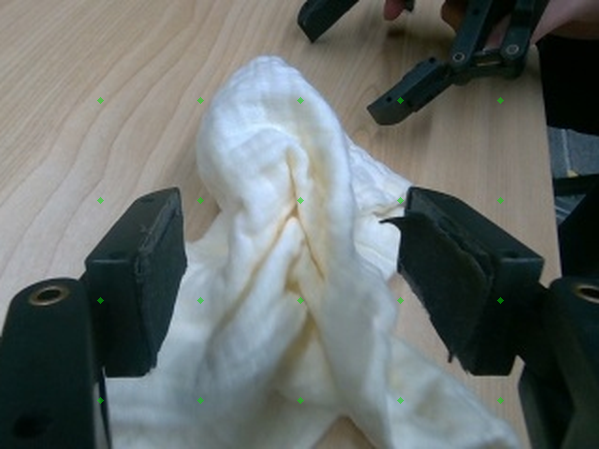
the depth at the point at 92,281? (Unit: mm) It's about 70 millimeters away.
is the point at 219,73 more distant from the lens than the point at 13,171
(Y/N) Y
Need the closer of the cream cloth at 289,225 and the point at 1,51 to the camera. The cream cloth at 289,225 is closer to the camera.
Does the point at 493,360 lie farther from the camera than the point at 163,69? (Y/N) N
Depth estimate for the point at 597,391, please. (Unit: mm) Estimated at 54 millimeters.
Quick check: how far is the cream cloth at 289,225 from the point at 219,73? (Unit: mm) roughly 128 millimeters
